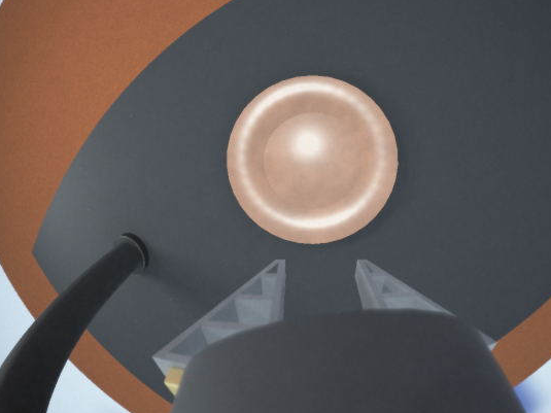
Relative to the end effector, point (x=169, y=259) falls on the left.
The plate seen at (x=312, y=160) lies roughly 28.5 cm from the fingertips.
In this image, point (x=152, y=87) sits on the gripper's left.
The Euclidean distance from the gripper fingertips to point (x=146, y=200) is 42.2 cm.
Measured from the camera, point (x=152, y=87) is 31.4 cm away.
